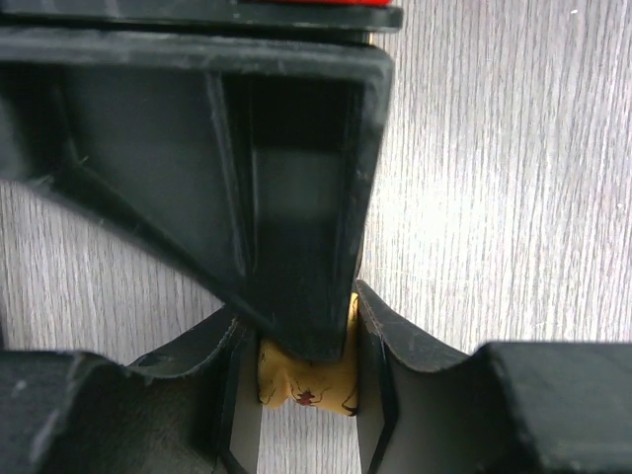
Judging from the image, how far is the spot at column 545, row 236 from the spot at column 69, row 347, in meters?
0.196 m
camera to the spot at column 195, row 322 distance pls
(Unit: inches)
6.1 in
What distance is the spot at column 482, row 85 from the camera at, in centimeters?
14.5 cm
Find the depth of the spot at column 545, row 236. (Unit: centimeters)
15.3 cm
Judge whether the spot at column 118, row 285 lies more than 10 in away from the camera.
no
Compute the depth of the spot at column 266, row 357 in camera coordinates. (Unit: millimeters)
112 mm
